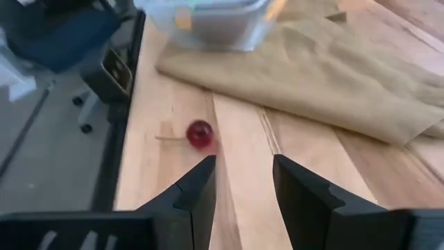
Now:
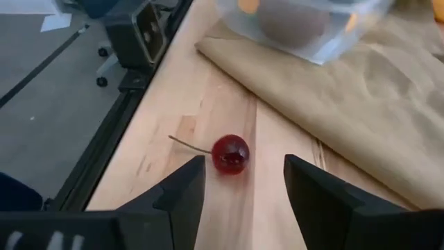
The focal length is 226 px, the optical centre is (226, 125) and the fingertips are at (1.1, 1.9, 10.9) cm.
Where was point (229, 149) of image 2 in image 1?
[197, 130]
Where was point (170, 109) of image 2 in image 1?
[150, 120]
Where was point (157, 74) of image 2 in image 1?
[133, 99]
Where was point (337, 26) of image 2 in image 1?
[255, 18]
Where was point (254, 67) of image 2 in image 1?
[204, 69]
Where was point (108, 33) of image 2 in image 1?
[85, 80]
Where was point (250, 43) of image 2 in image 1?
[196, 52]
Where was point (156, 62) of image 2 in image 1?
[129, 90]
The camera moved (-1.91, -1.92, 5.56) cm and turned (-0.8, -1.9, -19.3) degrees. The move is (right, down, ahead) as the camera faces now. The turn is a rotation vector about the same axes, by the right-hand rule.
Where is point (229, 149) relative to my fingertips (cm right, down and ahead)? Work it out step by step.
Same point in image 1: (197, 130)
Lens distortion: small
With the camera's turn undone = (197, 130) rotated by (0.8, 1.9, 19.3) degrees = (205, 118)
Parallax in y = 118 - 149 = -31 px
Pixels from centre = 118 - 125 = -7 px
Depth = (focal length * move down - pixels from centre * move ahead) / parallax = (226 * (-1.92) - (-7) * 5.56) / (-31) = (-433.92 - (-38.92)) / (-31) = -395 / (-31) = 12.7 cm
Right of the camera = (x - centre x) * depth / focal length = (229 - 226) * 12.7 / 226 = 0.2 cm
Down from the camera = (y - centre y) * depth / focal length = (149 - 125) * 12.7 / 226 = 1.3 cm
Offset = (right, down, depth) - fingertips = (0.2, 1.3, 12.7) - (1.1, 1.9, 10.9) = (-0.9, -0.6, 1.8) cm
If I closed now, would that point be between the fingertips? no
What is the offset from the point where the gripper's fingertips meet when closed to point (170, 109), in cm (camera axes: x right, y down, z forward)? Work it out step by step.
Same point in image 1: (150, 120)
Lens distortion: small
With the camera's turn undone = (150, 120) rotated by (0.8, 1.9, 19.3) degrees = (164, 94)
Parallax in y = 94 - 109 = -15 px
Pixels from centre = 94 - 125 = -31 px
Depth = (focal length * move down - pixels from centre * move ahead) / parallax = (226 * (-1.92) - (-31) * 5.56) / (-15) = (-433.92 - (-172.36)) / (-15) = -261.56 / (-15) = 17.4 cm
Right of the camera = (x - centre x) * depth / focal length = (170 - 226) * 17.4 / 226 = -4.3 cm
Down from the camera = (y - centre y) * depth / focal length = (109 - 125) * 17.4 / 226 = -1.2 cm
Offset = (right, down, depth) - fingertips = (-4.3, -1.2, 17.4) - (1.1, 1.9, 10.9) = (-5.4, -3.1, 6.5) cm
If I closed now, would that point be between the fingertips? no
